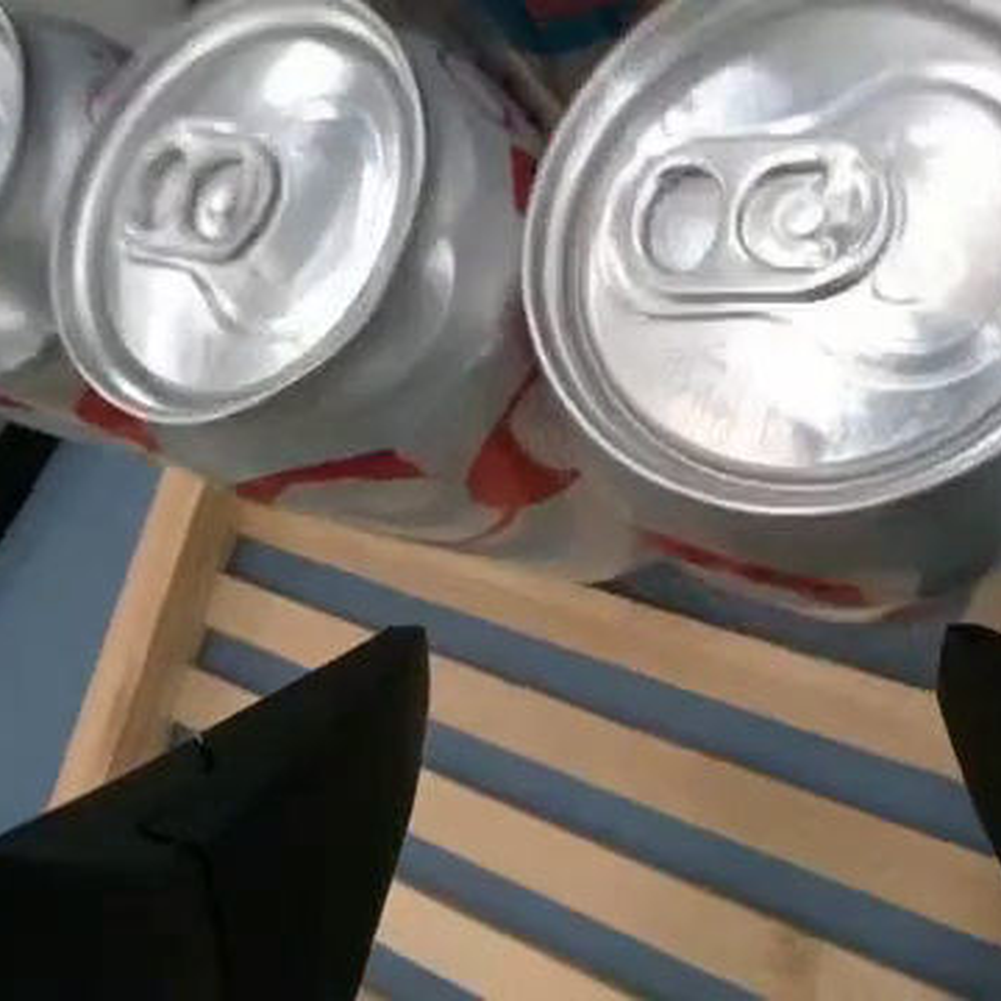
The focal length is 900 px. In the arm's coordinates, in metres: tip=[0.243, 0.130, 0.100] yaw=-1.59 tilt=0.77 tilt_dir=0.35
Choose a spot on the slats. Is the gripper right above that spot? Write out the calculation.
Slats: pixel (621, 752)
Spot straight below the gripper: (800, 746)
Gap right in the image ≈ -0.042 m
Gap up in the image ≈ 0.000 m
Image right, in the arm's axes = (cos(yaw), sin(yaw)) = (cos(-1.59), sin(-1.59)) = (-0.019, -1.000)
Image up, in the arm's axes = (-sin(yaw), cos(yaw)) = (1.000, -0.019)
Move = gap right × image right + gap up × image up = -0.042 × (-0.019, -1.000) + 0.000 × (1.000, -0.019) = (0.001, 0.042) m
Goal = tip + move = (0.243, 0.130) + (0.001, 0.042) = (0.244, 0.172) m
Distance to move = √(0.001² + 0.042²) = 0.042 m
Lined up (within 0.02 m)? 0.042 ≥ 0.02, so no
